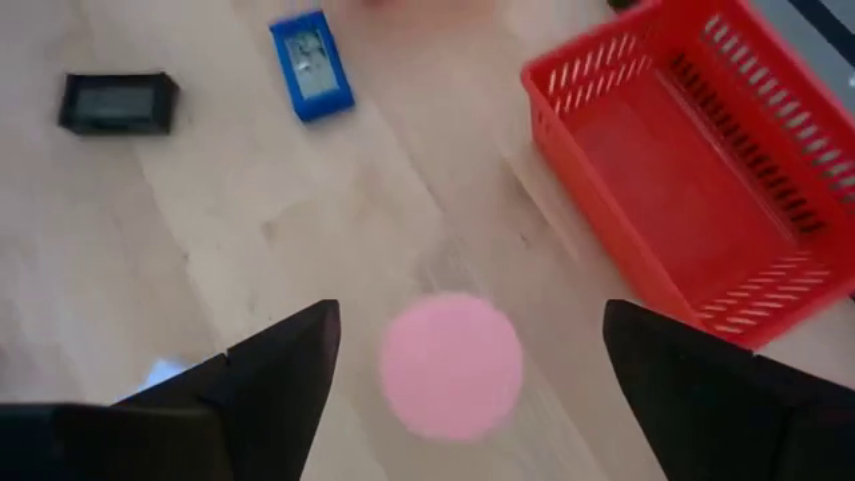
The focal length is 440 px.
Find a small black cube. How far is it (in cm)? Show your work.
Location: (114, 104)
Opposite edges: (118, 75), (118, 134)
Apparent size = 134 - 75 = 59 px
Physical size ≈ 3.3 cm
Distance = focal length · physical size / apparent size = 440 · 3.3 / 59 = 24.6 cm
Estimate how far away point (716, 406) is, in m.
0.070
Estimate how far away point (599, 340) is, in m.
0.223
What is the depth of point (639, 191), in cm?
23.5
